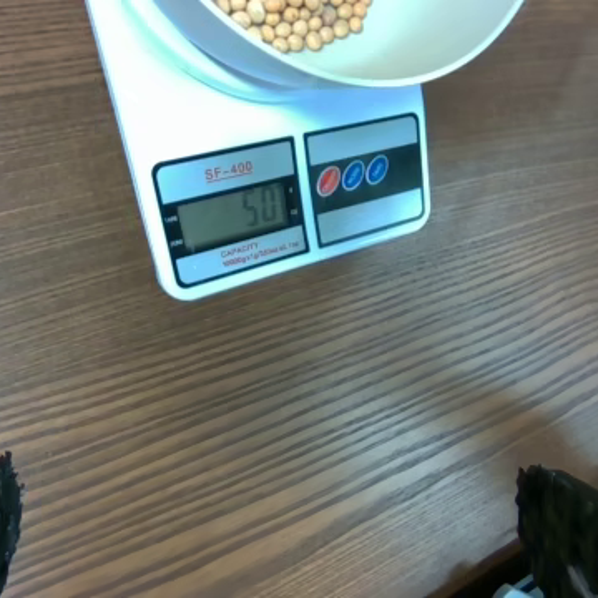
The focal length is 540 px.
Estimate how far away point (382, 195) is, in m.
0.277
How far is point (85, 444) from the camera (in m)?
0.247
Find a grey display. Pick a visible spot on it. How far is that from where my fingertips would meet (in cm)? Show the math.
Where the fingertips would meet: pixel (276, 491), depth ≈ 9.5 cm
Grey display: pixel (223, 218), depth ≈ 24.2 cm
Forward = object depth − fingertip depth = 24.2 − 9.5 = 14.7 cm
Right of the fingertips ≈ -2.5 cm
Down from the fingertips ≈ -7.0 cm
Distance = √(forward² + right² + down²) = √(14.7² + (-2.5)² + (-7.0)²) = 16.5 cm
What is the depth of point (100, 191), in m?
0.236
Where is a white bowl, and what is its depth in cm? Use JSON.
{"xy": [422, 35], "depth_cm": 21.3}
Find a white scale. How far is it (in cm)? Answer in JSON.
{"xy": [278, 171], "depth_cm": 24.8}
